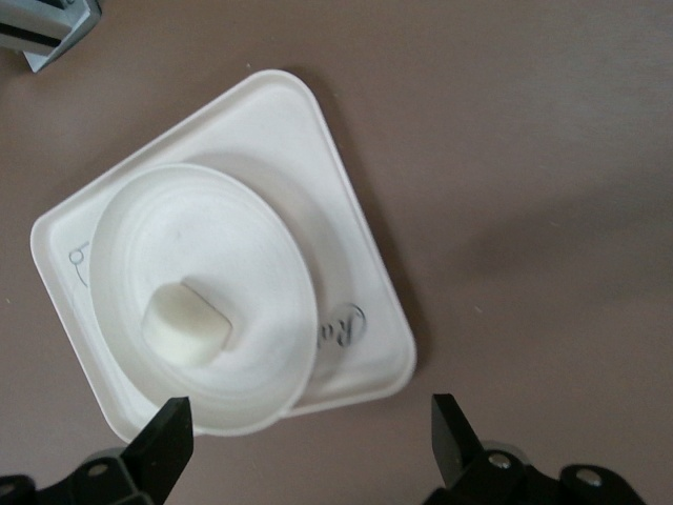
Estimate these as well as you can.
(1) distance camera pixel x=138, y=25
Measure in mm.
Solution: 292 millimeters.
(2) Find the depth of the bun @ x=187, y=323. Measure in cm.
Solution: 30.7 centimeters.
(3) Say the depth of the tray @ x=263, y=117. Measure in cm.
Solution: 26.7 centimeters.
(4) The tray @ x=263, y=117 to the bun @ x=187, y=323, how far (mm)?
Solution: 162 millimeters.
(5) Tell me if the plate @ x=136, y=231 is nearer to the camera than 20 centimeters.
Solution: No.
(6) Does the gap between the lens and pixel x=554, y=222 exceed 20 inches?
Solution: No.
